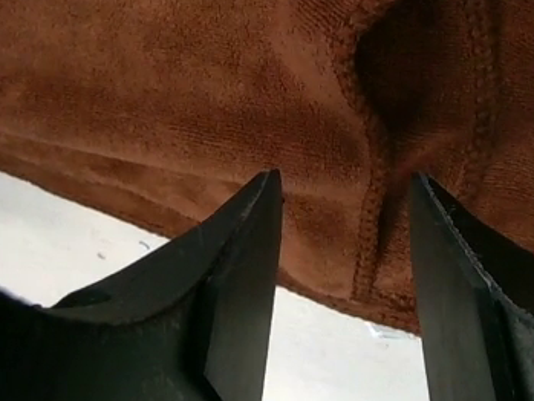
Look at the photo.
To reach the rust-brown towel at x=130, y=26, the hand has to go left.
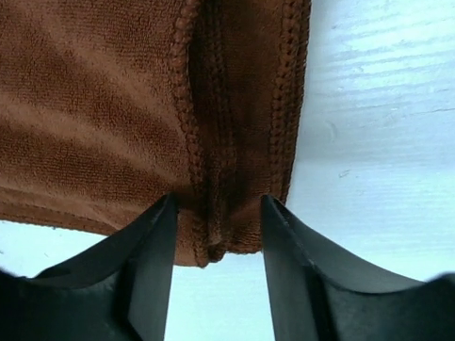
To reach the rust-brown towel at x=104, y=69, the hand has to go left.
